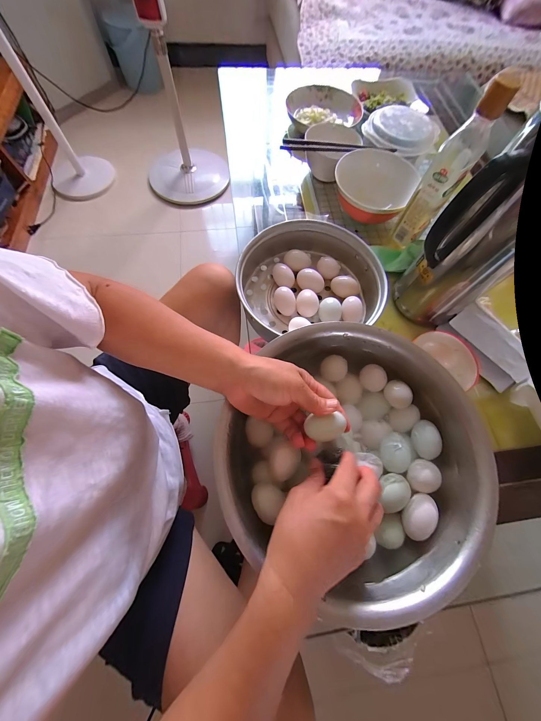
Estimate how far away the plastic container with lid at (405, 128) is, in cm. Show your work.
Opposite edges: (368, 117), (435, 142)
Physical span ≈ 16.0 cm
Span in the image = sqrt((435 - 368)^2 + (142 - 117)^2) = 72 px
Focal length ≈ 250 px
Depth = focal length * physical span / span in the image = 250 * 16.0 / 72 = 55.6 cm
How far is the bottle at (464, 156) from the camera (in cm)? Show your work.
Opposite edges: (520, 72), (393, 241)
Physical span ≈ 34.2 cm
Span in the image = sqrt((520 - 393)^2 + (241 - 72)^2) = 211 px
Depth = focal length * physical span / span in the image = 250 * 34.2 / 211 = 40.5 cm
